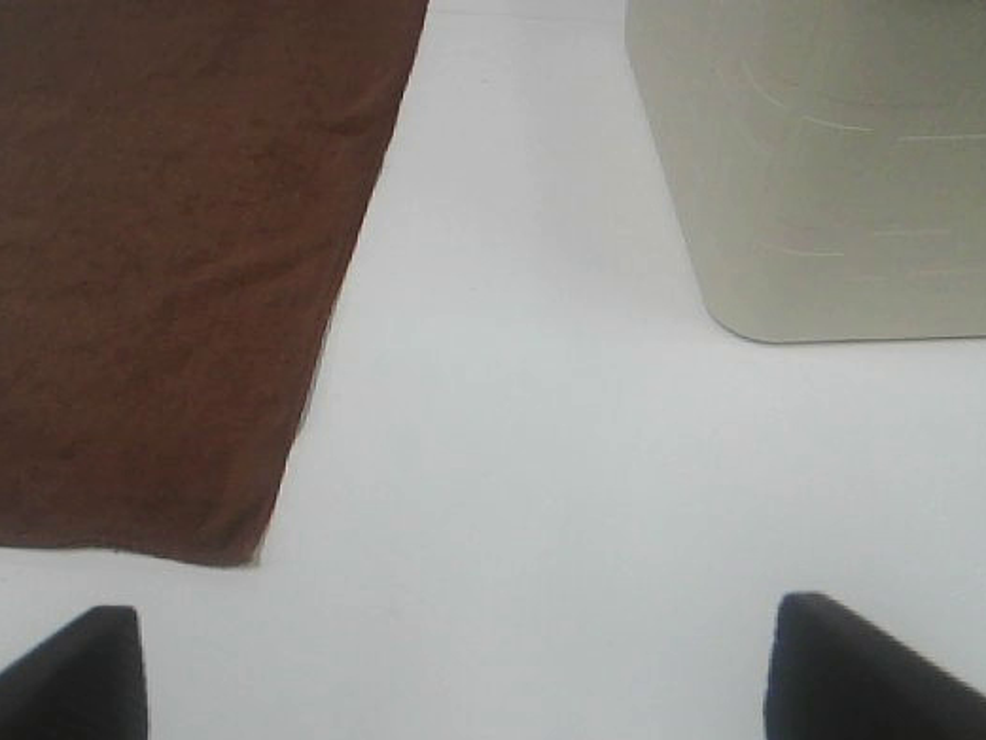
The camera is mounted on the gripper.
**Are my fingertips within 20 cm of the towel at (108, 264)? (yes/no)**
No.

